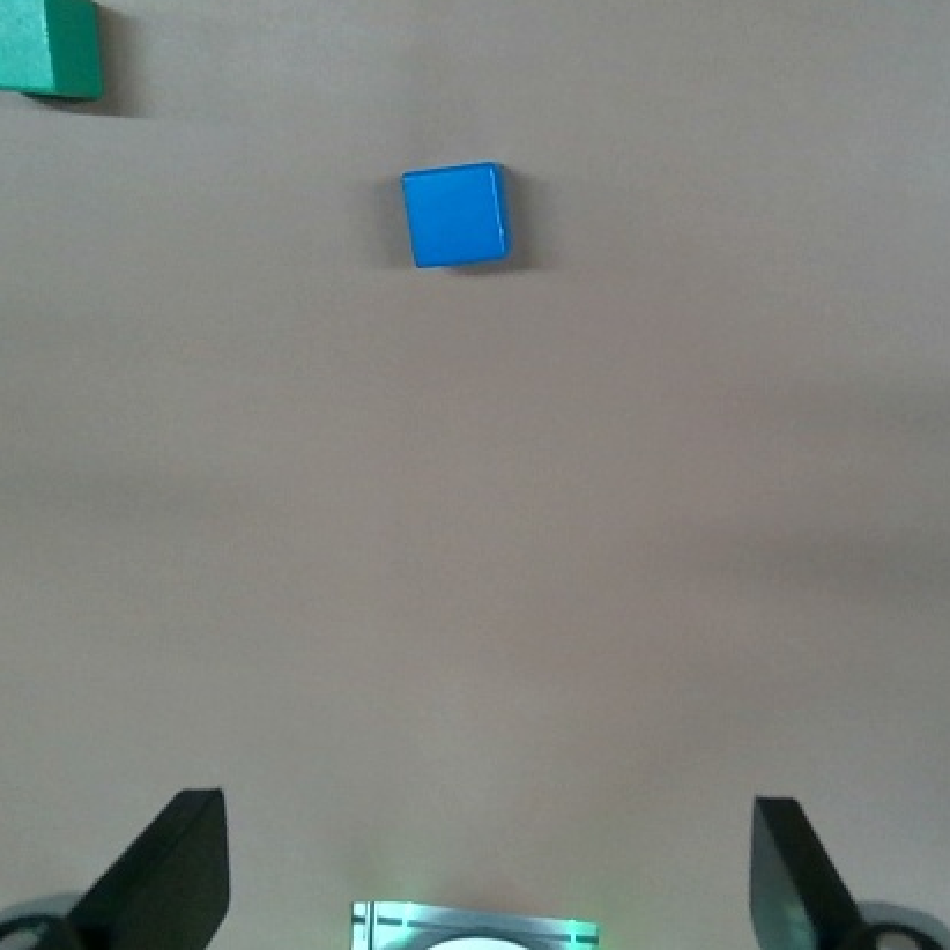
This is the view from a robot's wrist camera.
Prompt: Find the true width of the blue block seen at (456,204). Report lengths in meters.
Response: About 0.052 m.

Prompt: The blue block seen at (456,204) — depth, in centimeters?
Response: It's roughly 46.7 cm from the lens.

